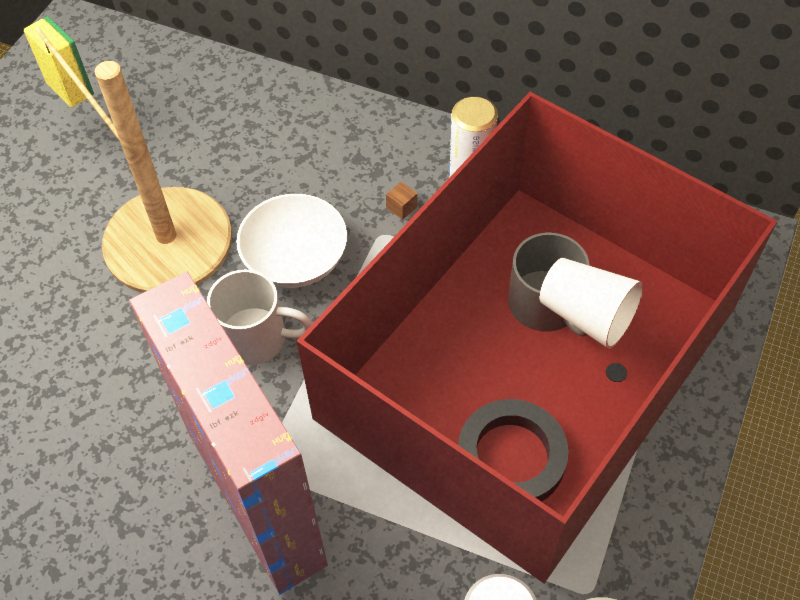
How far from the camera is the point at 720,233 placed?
1.100 meters

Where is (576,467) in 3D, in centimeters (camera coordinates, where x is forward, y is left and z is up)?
(107.9, -18.6, -17.6)

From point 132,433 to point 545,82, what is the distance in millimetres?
717

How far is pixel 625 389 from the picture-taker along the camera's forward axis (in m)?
1.127

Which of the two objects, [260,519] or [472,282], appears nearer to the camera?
[260,519]

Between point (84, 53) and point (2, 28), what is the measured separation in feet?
3.707

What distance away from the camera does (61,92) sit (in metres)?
1.214

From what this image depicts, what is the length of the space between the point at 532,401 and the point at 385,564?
0.240m

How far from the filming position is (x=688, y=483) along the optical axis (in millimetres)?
1071

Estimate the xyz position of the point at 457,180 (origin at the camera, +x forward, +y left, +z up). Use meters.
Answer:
(1.087, -0.061, 0.127)

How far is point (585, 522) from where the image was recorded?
1036mm

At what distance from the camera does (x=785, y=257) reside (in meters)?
1.222

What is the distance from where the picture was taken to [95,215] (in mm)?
1272

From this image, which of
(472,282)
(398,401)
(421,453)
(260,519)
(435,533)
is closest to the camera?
(260,519)

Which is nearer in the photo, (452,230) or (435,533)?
(435,533)

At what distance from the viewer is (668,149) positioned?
1404 mm

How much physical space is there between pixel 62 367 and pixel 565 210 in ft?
2.025
